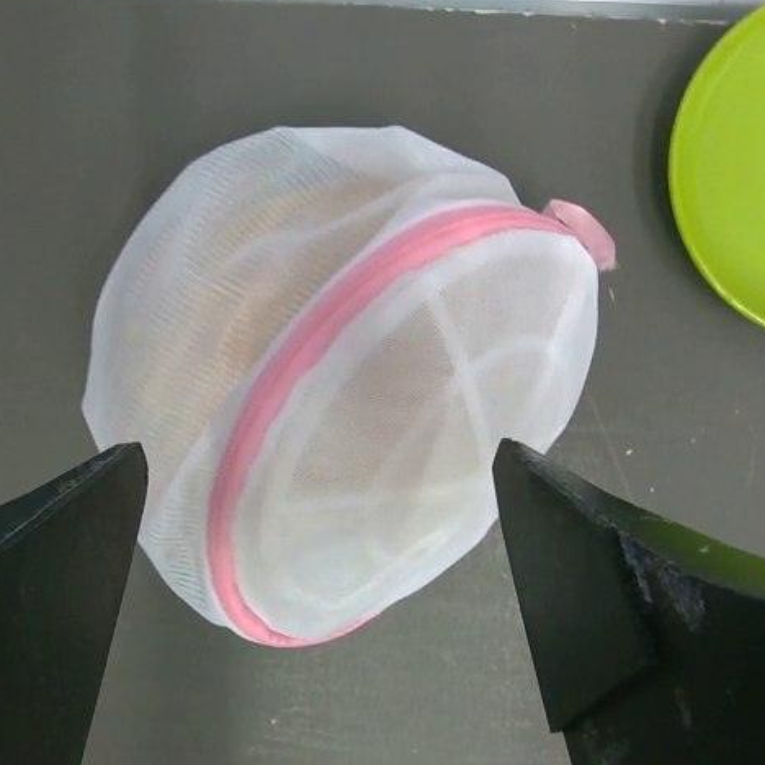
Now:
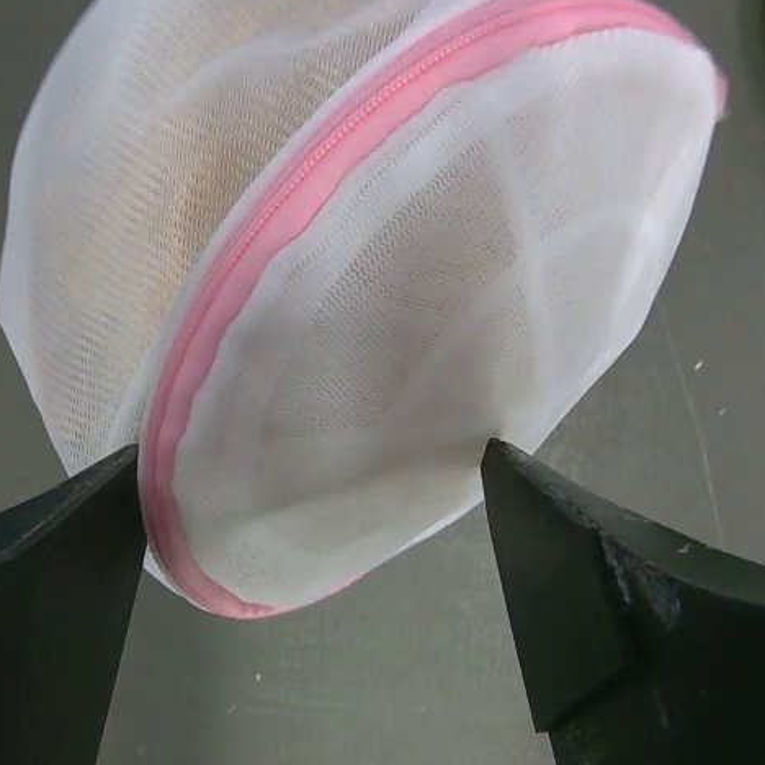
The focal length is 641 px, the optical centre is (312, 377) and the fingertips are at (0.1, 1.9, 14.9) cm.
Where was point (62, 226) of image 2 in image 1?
[140, 353]
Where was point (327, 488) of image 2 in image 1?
[335, 539]
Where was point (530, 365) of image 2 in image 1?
[472, 446]
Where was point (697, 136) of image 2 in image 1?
[579, 289]
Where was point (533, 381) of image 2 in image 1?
[476, 457]
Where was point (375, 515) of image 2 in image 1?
[370, 564]
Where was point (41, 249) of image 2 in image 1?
[123, 369]
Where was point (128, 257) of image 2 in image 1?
[187, 374]
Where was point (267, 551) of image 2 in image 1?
[291, 589]
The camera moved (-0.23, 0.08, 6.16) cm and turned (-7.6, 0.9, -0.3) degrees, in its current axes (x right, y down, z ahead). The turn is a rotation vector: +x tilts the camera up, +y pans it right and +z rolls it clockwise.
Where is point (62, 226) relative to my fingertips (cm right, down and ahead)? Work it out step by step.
In image 1: (140, 353)
Lens distortion: small
Corrected for the turn = (140, 353) rotated by (7.6, -0.9, 0.3) degrees = (127, 266)
Disparity in x = 127 - 62 = 65 px
Pixels from centre = 127 - 312 = -185 px
Depth = (focal length · move right - pixels from centre · move ahead) / disparity = (641 · (-0.23) - (-185) · 6.16) / 65 = (-147.43 - (-1139.6)) / 65 = 992.17 / 65 = 15.3 cm
Right of the camera = (x - centre x) · depth / focal length = (62 - 312) · 15.3 / 641 = -6.0 cm
Down from the camera = (y - centre y) · depth / focal length = (226 - 377) · 15.3 / 641 = -3.6 cm
From the fingertips = (right, down, depth) - fingertips = (-6.0, -3.6, 15.3) - (0.1, 1.9, 14.9) = (-6.1, -5.5, 0.4) cm
Between the fingers? no
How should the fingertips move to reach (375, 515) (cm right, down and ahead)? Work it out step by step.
In image 1: (370, 564)
Lens distortion: small
Corrected for the turn = (370, 564) rotated by (7.6, -0.9, 0.3) degrees = (358, 475)
Disparity in y = 475 - 515 = -40 px
Pixels from centre = 475 - 377 = 98 px
Depth = (focal length · move down - pixels from centre · move ahead) / disparity = (641 · 0.08 - 98 · 6.16) / (-40) = (51.28 - 603.68) / (-40) = -552.4 / (-40) = 13.8 cm
Right of the camera = (x - centre x) · depth / focal length = (375 - 312) · 13.8 / 641 = 1.4 cm
Down from the camera = (y - centre y) · depth / focal length = (515 - 377) · 13.8 / 641 = 3.0 cm
From the fingertips = (right, down, depth) - fingertips = (1.4, 3.0, 13.8) - (0.1, 1.9, 14.9) = (1.3, 1.1, -1.1) cm
Between the fingers? yes
